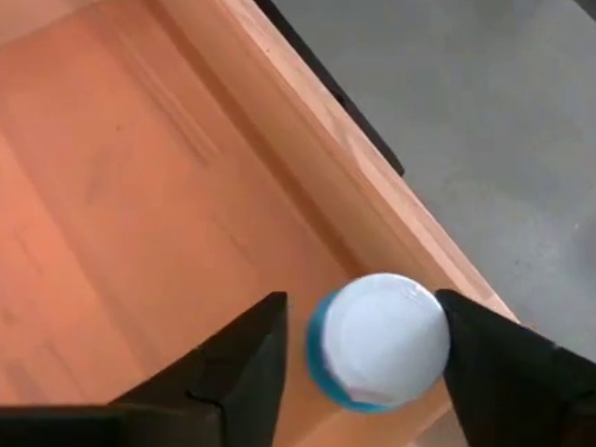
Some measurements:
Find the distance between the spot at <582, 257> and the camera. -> About 1081 mm.
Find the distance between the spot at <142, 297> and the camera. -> About 190 mm.
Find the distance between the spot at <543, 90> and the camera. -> About 1229 mm.
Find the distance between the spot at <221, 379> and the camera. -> About 64 mm.
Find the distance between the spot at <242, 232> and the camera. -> About 199 mm.
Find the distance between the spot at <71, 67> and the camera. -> About 223 mm.
